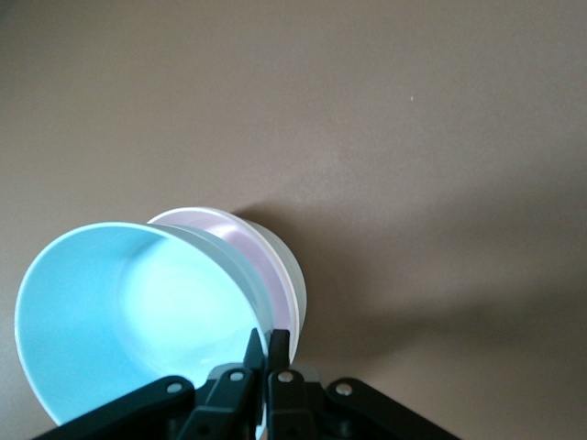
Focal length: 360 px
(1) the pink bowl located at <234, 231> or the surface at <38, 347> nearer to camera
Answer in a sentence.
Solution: The nearer one is the surface at <38, 347>.
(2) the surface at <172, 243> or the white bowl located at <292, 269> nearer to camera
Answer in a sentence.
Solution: The nearer one is the surface at <172, 243>.
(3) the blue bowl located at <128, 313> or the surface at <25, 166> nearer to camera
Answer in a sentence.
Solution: The nearer one is the blue bowl located at <128, 313>.
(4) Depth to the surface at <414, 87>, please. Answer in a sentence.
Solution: Its depth is about 20.2 centimetres.
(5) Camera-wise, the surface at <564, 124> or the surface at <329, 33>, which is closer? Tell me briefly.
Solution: The surface at <564, 124>, I think.
